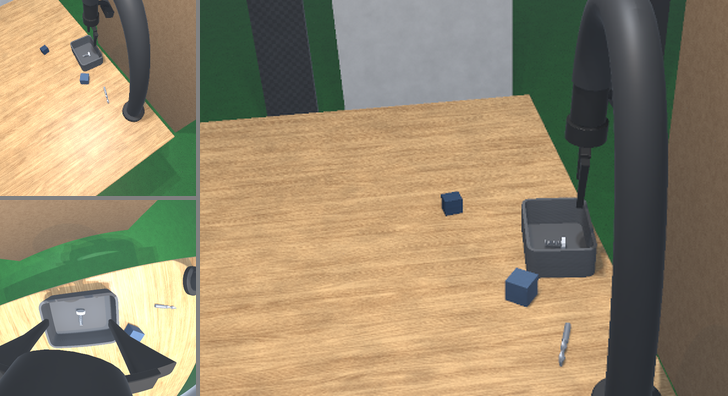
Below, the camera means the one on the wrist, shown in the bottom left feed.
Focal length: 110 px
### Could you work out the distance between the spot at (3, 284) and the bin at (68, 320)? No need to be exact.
120 cm

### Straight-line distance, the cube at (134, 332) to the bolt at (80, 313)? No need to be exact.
13 cm

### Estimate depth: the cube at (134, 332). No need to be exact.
24 cm

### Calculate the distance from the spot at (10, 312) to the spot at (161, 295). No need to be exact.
41 cm

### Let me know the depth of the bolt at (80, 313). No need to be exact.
23 cm

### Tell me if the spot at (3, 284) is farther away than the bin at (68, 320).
yes

